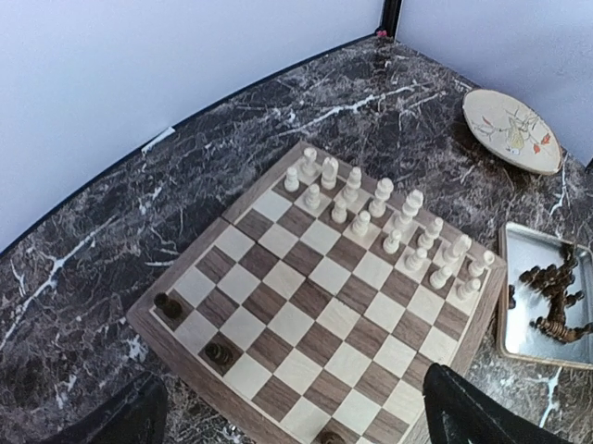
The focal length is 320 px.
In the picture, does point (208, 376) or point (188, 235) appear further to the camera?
point (188, 235)

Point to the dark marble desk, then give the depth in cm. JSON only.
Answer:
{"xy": [112, 232], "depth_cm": 35.0}

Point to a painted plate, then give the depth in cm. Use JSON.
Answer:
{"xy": [511, 119], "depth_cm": 44.6}

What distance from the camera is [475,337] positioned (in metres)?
0.253

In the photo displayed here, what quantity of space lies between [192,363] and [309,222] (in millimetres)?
177

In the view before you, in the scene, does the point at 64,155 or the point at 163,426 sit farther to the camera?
the point at 64,155

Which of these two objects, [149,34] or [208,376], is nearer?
[208,376]

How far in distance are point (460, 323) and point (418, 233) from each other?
0.103m

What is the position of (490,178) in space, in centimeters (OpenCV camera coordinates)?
(28.6, -6.3, 38.6)

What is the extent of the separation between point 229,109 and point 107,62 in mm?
197

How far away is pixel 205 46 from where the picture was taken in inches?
16.26

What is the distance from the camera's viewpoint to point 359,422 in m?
0.221

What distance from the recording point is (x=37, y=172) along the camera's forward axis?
0.340 m

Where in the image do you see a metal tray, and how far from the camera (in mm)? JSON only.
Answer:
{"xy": [530, 350], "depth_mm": 260}

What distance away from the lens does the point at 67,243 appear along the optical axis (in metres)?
0.341

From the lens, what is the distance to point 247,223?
0.323 metres

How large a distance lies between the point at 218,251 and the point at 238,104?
0.265 metres

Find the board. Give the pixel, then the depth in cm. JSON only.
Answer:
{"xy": [315, 306], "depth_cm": 27.6}

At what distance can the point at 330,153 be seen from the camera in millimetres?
408

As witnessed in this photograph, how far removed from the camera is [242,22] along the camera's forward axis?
424 mm

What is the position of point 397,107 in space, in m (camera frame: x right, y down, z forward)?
(0.172, -0.183, 0.463)
